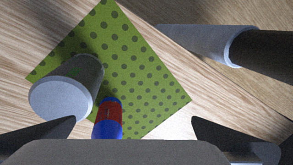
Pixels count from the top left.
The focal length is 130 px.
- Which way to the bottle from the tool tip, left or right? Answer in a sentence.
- The lateral correction needed for the bottle is to the left.
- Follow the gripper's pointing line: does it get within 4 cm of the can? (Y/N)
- N
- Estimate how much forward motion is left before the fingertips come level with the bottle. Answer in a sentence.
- Along where the gripper points, the separation between its tips and the bottle is 10.1 cm.
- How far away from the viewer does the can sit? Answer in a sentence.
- In camera coordinates, the can has a depth of 13.7 cm.
